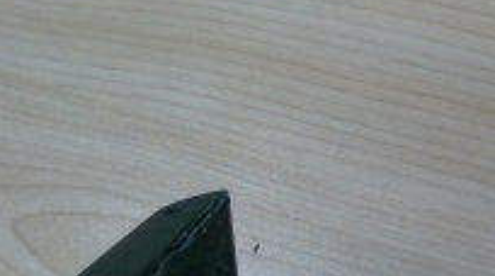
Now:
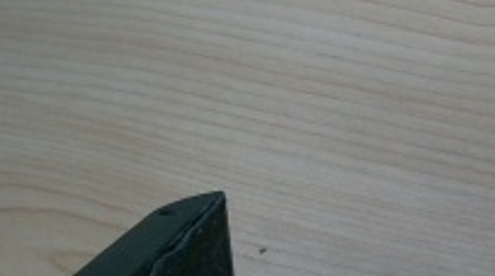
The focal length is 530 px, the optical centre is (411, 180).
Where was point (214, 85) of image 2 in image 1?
[288, 91]
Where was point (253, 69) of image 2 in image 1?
[328, 74]
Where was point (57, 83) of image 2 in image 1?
[128, 84]
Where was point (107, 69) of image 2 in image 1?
[178, 70]
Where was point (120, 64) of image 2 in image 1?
[191, 65]
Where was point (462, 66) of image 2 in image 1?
out of view
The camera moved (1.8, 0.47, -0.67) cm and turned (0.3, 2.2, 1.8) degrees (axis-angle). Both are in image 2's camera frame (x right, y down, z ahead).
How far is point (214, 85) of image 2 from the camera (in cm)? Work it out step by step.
Match in image 1: (288, 91)
Lens distortion: small
Corrected for the turn = (288, 91) rotated by (-0.3, -2.2, -1.8) degrees = (264, 97)
Parallax in x = 264 − 214 = 50 px
Pixels from centre = 264 − 411 = -147 px
Depth = (focal length × move right − pixels from centre × move ahead) / parallax = (530 × 1.8 − (-147) × (-0.67)) / 50 = (954 − 98.49) / 50 = 855.51 / 50 = 17.1 cm
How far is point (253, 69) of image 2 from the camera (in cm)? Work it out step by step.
Match in image 1: (328, 74)
Lens distortion: small
Corrected for the turn = (328, 74) rotated by (-0.3, -2.2, -1.8) degrees = (304, 79)
Parallax in x = 304 − 253 = 51 px
Pixels from centre = 304 − 411 = -107 px
Depth = (focal length × move right − pixels from centre × move ahead) / parallax = (530 × 1.8 − (-107) × (-0.67)) / 51 = (954 − 71.69) / 51 = 882.31 / 51 = 17.3 cm
